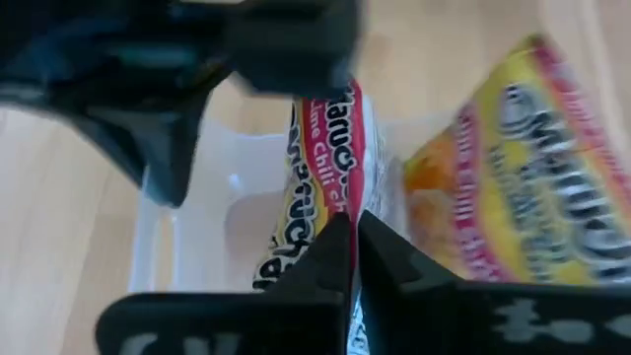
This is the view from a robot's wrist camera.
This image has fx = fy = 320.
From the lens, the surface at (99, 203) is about 22.7 cm away.
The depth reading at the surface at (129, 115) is 11.7 cm.
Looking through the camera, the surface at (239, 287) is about 20.7 cm away.
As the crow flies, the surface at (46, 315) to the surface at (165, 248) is 8.4 cm.
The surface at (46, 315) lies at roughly 20.6 cm from the camera.
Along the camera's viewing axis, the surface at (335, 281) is 6.2 cm out.
